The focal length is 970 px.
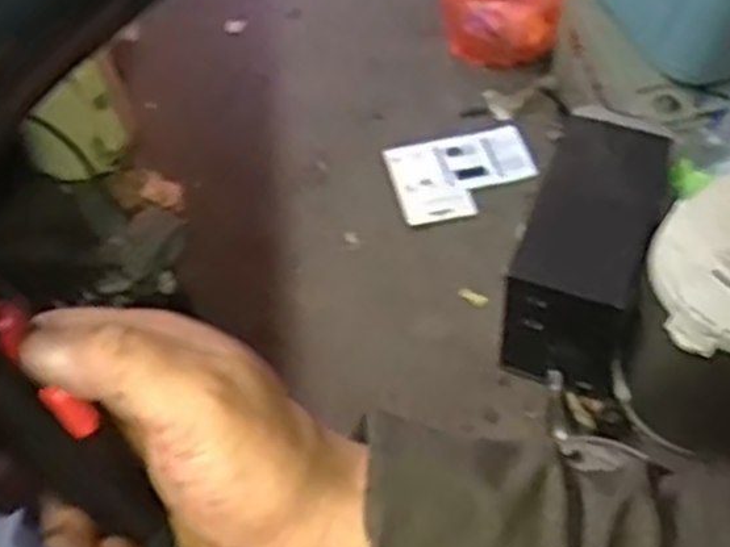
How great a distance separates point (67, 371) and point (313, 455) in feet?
0.29

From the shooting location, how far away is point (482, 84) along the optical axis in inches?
63.65

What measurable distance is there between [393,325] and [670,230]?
435mm

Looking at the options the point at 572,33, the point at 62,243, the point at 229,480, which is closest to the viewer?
the point at 229,480

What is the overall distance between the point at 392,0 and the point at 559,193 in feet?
2.14

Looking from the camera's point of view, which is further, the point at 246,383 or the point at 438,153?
the point at 438,153

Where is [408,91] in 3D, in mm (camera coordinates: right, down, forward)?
(73, -306, 1620)

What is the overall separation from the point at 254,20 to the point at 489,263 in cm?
64.4

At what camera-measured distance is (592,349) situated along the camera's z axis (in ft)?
3.94

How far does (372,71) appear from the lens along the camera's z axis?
5.315ft

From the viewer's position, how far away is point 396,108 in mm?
1600

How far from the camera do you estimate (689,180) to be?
4.012 feet

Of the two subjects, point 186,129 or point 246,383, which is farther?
point 186,129

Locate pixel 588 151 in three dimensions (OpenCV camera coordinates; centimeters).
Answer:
(28.3, -15.4, 121.4)

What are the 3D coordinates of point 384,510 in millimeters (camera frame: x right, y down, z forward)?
(7, 82, 340)

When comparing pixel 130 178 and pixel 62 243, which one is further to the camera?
pixel 130 178

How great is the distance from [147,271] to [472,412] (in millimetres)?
504

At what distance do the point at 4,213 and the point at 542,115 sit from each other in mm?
826

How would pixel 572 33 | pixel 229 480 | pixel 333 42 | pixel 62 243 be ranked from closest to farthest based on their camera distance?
pixel 229 480
pixel 62 243
pixel 572 33
pixel 333 42

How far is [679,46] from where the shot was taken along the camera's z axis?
1372 millimetres

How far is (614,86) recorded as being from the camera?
4.439 feet

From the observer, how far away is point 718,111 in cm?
128.0

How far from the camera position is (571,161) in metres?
1.20
